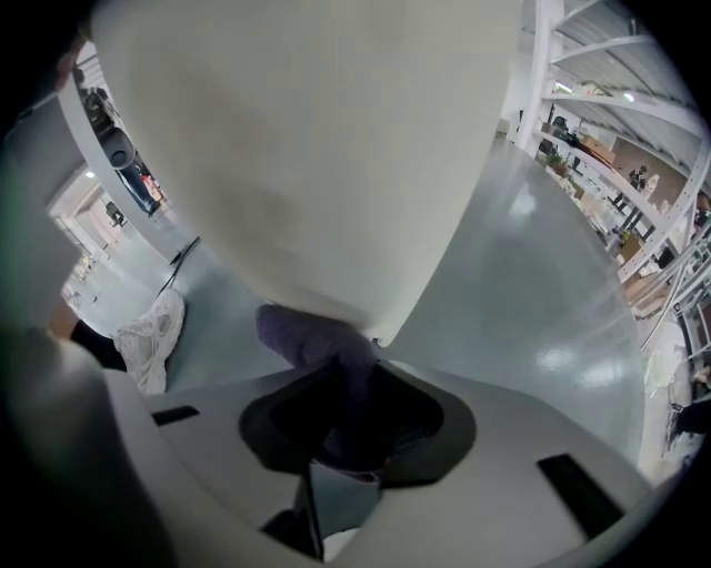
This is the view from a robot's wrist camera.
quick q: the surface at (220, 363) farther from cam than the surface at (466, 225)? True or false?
false
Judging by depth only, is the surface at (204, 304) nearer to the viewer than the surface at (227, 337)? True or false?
false
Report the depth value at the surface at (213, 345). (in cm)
23.7 cm
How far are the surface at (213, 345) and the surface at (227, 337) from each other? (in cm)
3.2 cm
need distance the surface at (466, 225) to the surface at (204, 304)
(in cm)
66.7 cm
